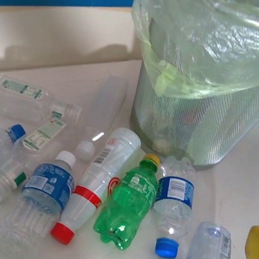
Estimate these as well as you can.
Which direction and how far sideways to align the fingertips with the white bottle at (97, 185)? Report lengths in cm. Reply in plain English. -> From here, 2.7 cm left.
From the tips of the fingers, how far forward along the approach axis is the white bottle at (97, 185)? Report lengths in cm. Reply in plain English. -> 24.0 cm or so.
